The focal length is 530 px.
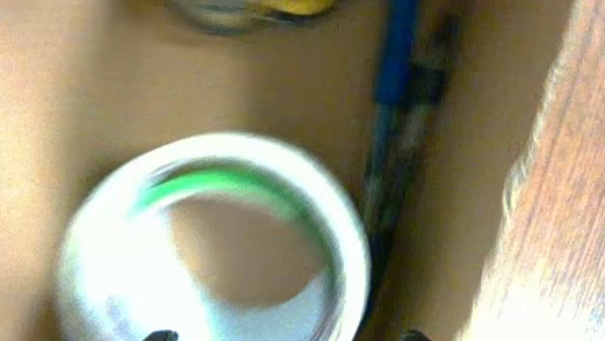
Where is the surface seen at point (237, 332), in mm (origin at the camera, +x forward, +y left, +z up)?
(227, 28, -69)

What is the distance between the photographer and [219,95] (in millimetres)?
223

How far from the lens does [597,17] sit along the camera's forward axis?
0.657ft

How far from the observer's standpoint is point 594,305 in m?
0.23

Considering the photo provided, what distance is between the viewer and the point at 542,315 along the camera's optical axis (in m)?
0.24

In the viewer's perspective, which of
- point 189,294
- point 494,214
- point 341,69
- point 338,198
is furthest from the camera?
point 189,294

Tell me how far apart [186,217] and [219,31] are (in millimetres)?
84

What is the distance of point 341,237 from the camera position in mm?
169

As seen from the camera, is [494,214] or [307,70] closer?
[494,214]

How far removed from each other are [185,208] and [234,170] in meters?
0.08

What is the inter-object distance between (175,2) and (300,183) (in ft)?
0.32

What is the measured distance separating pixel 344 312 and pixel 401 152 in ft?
0.26

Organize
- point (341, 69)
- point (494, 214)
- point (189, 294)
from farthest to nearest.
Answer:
point (189, 294), point (341, 69), point (494, 214)

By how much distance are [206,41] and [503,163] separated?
0.13 metres

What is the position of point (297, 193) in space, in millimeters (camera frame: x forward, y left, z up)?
(172, 2, -7)

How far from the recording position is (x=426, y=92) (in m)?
0.21

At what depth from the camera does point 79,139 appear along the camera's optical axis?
23.1 cm

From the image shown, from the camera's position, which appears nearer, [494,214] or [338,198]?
[494,214]

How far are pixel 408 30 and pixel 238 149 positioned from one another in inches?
3.42

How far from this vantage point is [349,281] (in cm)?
16.7

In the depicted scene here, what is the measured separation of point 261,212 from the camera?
9.27 inches

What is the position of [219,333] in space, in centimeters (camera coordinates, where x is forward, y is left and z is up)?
(22.7, 3.6, -7.0)

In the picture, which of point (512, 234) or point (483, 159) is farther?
point (512, 234)
